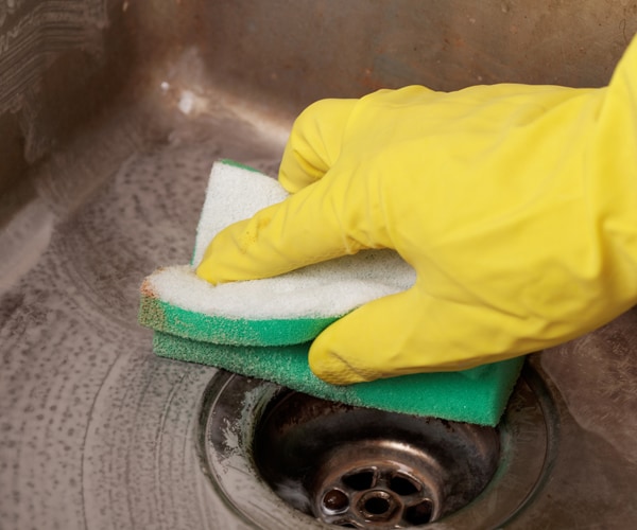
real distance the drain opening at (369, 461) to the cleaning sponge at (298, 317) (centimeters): 7
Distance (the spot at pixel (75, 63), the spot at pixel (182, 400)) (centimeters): 15
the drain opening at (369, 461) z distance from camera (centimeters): 46
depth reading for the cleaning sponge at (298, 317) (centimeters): 41
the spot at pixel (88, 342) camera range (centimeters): 46
